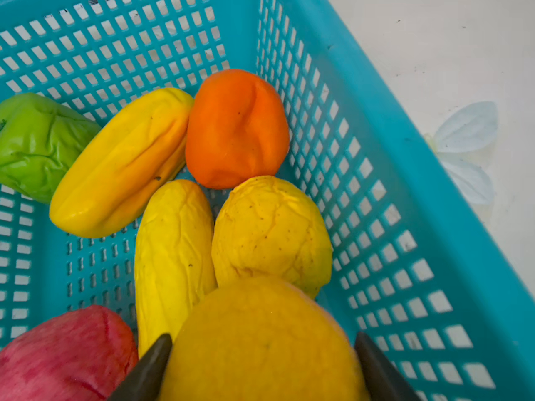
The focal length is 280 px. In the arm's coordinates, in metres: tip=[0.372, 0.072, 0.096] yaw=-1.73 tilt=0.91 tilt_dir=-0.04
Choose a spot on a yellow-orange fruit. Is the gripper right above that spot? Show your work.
Yellow-orange fruit: pixel (261, 366)
Spot straight below the gripper: (260, 349)
Error right in the picture ~ 0.004 m
Error up in the picture ~ -0.002 m
Picture right, in the arm's axes = (cos(yaw), sin(yaw)) = (cos(-1.73), sin(-1.73)) = (-0.159, -0.987)
Picture up, in the arm's axes = (-sin(yaw), cos(yaw)) = (0.987, -0.159)
Move = error right * picture right + error up * picture up = 0.004 * (-0.159, -0.987) + (-0.002) * (0.987, -0.159) = (-0.003, -0.004) m
Target = tip + move = (0.372, 0.072) + (-0.003, -0.004) = (0.369, 0.068) m
Length of the move = sqrt((-0.003)**2 + (-0.004)**2) = 0.005 m
Lined up (within 0.02 m)? 0.005 < 0.02, so yes
